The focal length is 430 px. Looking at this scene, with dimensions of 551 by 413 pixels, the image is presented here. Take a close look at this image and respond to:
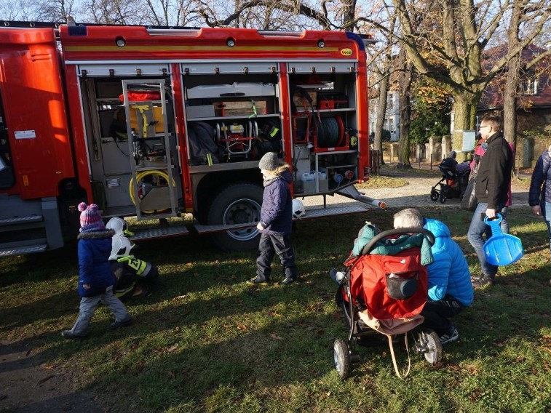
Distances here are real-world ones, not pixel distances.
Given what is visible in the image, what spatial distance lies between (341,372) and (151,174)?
394 centimetres

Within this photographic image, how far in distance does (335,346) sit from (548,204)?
338 centimetres

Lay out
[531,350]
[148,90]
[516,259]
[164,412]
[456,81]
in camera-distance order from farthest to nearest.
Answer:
[456,81], [148,90], [516,259], [531,350], [164,412]

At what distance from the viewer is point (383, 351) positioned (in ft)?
12.0

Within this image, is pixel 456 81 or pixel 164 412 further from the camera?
pixel 456 81

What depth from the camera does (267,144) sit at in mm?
6715

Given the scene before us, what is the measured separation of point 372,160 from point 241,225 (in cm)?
1219

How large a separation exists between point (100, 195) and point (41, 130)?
1.12 m

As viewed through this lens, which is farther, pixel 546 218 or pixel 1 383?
pixel 546 218

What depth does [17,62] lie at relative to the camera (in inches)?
210

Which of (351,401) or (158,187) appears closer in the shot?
(351,401)

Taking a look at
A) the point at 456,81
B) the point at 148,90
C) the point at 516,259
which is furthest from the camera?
the point at 456,81

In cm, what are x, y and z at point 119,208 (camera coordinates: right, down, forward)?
(-228, 3, 622)

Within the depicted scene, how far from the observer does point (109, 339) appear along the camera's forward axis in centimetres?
417

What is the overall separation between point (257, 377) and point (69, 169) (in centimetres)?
387

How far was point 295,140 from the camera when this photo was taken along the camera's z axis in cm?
688

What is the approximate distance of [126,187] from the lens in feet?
20.5

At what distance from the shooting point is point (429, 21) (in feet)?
49.7

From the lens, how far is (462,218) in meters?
8.59

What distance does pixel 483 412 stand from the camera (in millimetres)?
2919

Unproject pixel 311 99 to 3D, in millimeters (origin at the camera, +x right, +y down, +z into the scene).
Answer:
(585, -1714, 6872)

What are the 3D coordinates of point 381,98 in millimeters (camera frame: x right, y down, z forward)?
(5433, -5527, 21864)

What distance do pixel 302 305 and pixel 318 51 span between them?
13.2ft
